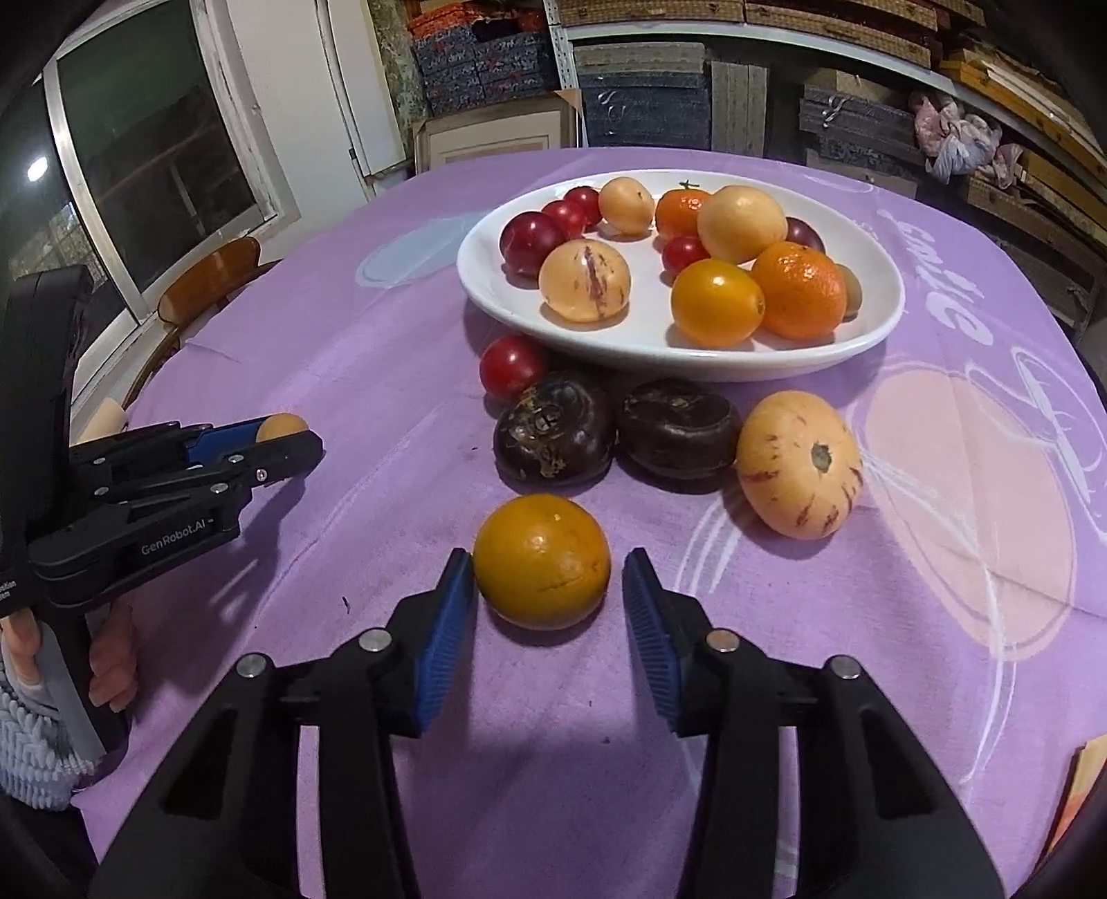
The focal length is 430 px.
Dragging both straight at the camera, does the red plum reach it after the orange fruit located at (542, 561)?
yes
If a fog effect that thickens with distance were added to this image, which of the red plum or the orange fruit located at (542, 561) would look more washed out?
the red plum
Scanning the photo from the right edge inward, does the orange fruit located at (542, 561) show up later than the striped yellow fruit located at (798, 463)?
yes
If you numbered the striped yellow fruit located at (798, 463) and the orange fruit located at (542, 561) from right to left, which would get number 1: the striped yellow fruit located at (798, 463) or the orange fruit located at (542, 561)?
the striped yellow fruit
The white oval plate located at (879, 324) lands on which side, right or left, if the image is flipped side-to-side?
left
